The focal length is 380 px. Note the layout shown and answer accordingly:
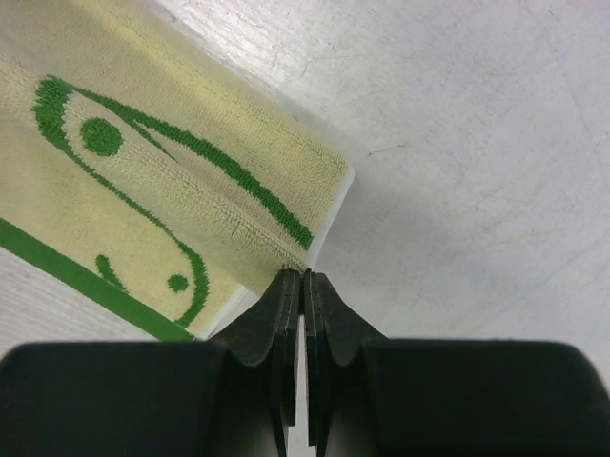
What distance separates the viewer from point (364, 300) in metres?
0.24

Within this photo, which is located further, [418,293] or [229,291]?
[418,293]

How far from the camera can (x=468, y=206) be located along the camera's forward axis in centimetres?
22.7

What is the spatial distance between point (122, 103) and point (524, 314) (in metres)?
0.28

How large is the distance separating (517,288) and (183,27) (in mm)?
255

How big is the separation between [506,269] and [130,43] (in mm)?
253

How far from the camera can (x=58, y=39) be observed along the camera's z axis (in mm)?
175

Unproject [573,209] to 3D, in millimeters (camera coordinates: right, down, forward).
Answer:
(170, -11, 234)

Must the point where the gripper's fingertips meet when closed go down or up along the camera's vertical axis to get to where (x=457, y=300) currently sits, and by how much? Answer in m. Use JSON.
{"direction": "down", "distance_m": 0.030}

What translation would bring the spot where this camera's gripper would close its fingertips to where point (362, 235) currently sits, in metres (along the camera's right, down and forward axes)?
(0.039, -0.014, 0.078)

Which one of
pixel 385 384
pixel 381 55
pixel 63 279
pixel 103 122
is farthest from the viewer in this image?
pixel 63 279

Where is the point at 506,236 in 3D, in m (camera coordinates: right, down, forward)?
(0.129, 0.006, 0.236)

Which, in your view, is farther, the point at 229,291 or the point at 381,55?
the point at 229,291

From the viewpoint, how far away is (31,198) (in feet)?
0.66

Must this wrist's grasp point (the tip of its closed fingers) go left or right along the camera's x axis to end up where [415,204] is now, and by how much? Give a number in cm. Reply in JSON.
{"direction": "right", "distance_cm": 7.0}

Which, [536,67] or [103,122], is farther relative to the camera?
[536,67]

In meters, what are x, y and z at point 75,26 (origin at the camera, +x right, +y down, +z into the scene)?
(-0.107, -0.095, 0.175)

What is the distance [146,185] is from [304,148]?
0.08m

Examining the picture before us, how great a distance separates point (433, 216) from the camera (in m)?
0.23

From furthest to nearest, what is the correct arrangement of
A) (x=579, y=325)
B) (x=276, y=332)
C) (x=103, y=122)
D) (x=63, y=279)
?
(x=579, y=325)
(x=63, y=279)
(x=103, y=122)
(x=276, y=332)

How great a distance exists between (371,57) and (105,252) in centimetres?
18.2

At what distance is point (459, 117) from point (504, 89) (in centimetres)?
2.9

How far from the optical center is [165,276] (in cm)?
21.8

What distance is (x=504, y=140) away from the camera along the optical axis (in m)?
0.22

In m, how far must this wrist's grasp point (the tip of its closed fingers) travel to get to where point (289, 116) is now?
0.08

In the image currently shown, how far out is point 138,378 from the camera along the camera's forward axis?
3.1 centimetres

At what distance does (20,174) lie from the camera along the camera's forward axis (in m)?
0.20
